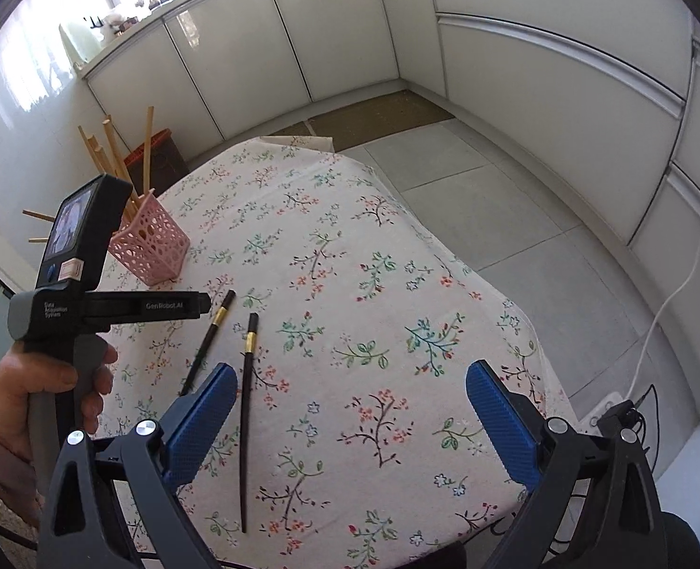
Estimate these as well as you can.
the point at column 471, row 482 range from camera - 5.8 inches.
distance camera to the point at column 118, row 159 - 8.5 inches.
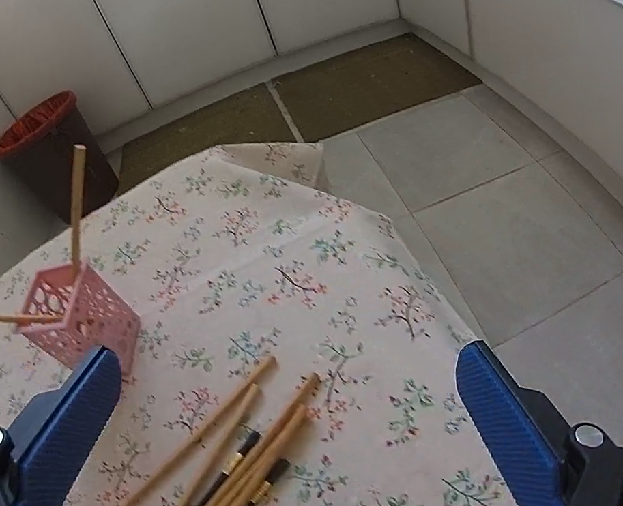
the point at column 428, row 170 range from camera - 32.0 inches.
distance camera to the point at column 353, row 487 - 10.4 inches.
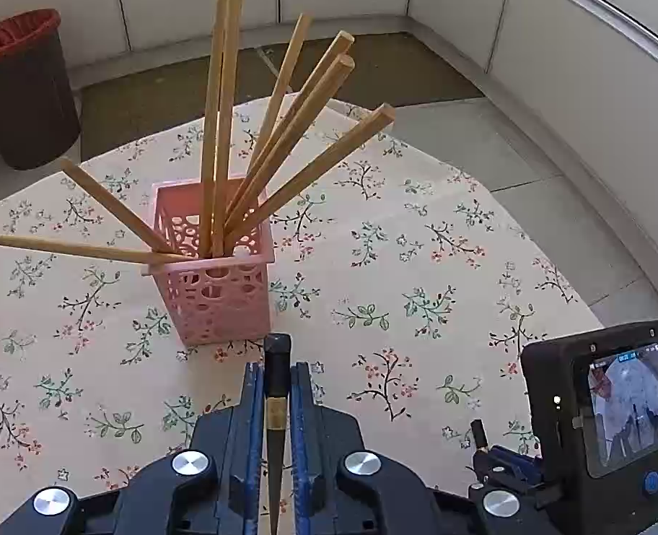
the point at column 357, row 380 range from camera - 12.3 inches.
distance camera to the point at column 333, row 471 - 3.3 inches.
